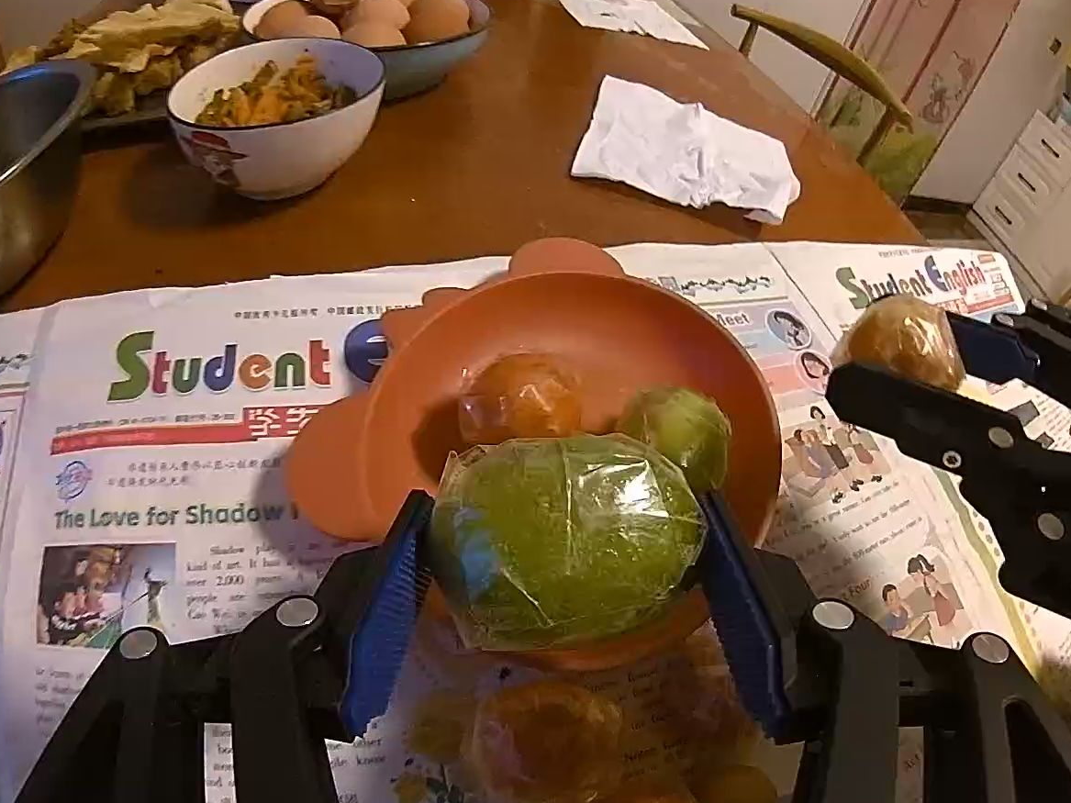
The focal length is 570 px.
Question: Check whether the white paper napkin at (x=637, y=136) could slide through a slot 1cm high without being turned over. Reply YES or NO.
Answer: NO

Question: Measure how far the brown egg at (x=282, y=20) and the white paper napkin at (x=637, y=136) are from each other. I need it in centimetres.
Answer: 27cm

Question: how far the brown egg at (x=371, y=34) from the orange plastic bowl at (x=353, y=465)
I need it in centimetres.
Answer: 29cm

